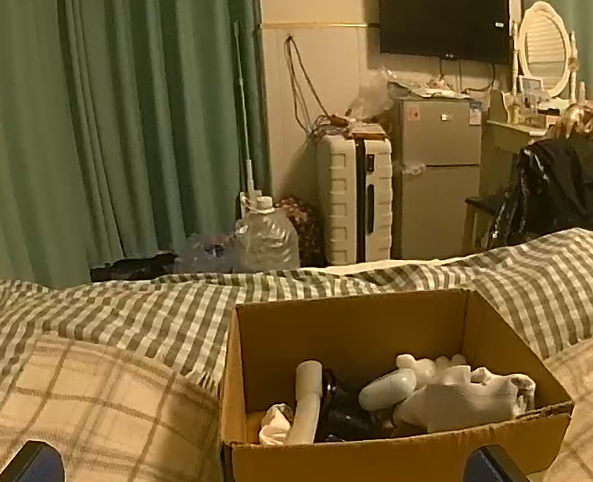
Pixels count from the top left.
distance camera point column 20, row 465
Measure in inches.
3.3 inches.
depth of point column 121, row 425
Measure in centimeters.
32.6 centimeters.
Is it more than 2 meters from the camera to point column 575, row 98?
Yes.
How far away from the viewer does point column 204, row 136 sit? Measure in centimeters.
233.0 centimeters.
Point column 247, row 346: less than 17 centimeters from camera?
No.
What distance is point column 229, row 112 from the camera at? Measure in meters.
2.316 meters.
